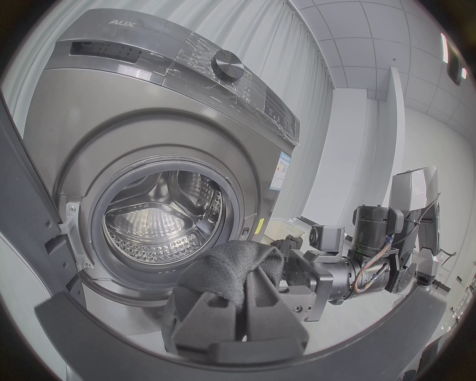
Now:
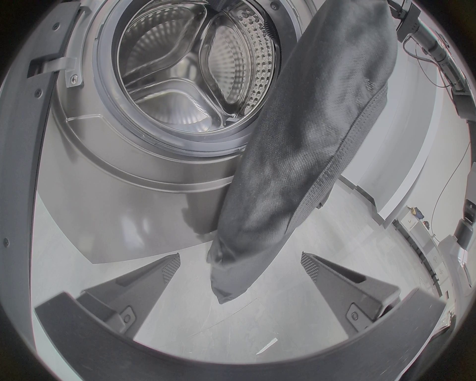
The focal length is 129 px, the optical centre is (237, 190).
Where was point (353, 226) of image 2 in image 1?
hidden
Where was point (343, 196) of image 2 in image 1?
hidden
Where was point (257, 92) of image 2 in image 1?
[220, 200]
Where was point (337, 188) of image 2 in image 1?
hidden
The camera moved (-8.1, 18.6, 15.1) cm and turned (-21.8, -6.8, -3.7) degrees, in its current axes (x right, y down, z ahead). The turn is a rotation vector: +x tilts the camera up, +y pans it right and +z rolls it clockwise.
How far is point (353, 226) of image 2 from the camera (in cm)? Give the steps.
In image 1: hidden, so can't triangulate
Depth by eye ≈ 80.9 cm
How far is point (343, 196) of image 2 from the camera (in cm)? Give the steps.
In image 1: hidden, so can't triangulate
Depth by eye ≈ 130.7 cm
